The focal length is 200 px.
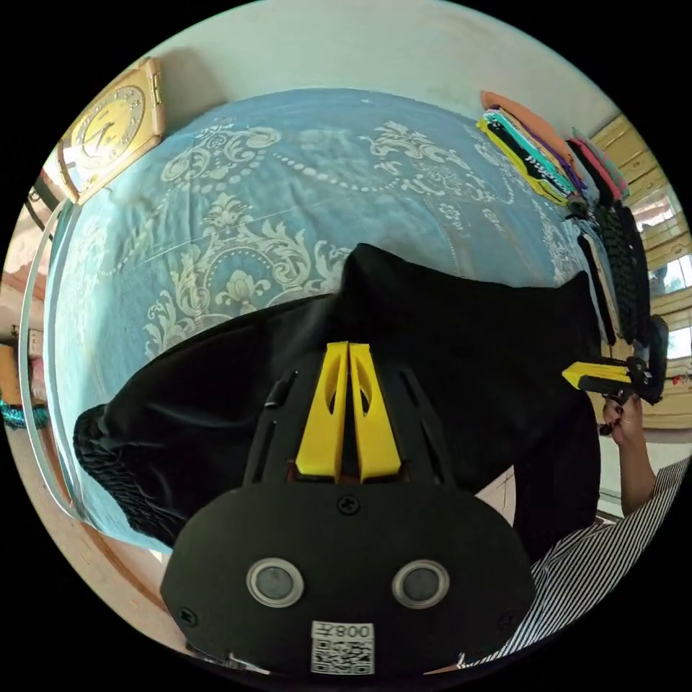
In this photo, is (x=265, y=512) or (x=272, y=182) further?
(x=272, y=182)

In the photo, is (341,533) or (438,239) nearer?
(341,533)

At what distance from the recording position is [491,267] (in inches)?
13.27

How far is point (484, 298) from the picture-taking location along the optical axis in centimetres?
29.0

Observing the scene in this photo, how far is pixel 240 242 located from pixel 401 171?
0.367 meters

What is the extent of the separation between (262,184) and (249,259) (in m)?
0.171

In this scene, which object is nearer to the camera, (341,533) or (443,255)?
(341,533)

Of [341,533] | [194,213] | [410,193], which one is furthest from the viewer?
[410,193]

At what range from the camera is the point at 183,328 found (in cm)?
23.7

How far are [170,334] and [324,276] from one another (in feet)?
0.822

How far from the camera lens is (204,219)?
0.254 metres

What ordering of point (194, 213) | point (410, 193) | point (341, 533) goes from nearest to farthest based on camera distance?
1. point (341, 533)
2. point (194, 213)
3. point (410, 193)

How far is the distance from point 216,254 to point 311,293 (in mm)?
170

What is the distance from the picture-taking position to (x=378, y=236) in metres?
0.302

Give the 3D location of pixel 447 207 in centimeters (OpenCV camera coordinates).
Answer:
(20.5, -30.5, 33.7)

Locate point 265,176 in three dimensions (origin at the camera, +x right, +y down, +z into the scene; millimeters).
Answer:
(-162, -331, 279)

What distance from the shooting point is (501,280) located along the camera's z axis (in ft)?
1.109

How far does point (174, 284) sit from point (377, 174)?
42.6 cm

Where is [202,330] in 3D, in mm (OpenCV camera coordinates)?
(-213, -29, 244)

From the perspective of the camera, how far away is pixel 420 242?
1.032 feet

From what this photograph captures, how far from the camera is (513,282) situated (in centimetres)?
34.5

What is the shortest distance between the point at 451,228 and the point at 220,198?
447 mm

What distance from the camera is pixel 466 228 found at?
33.8 cm
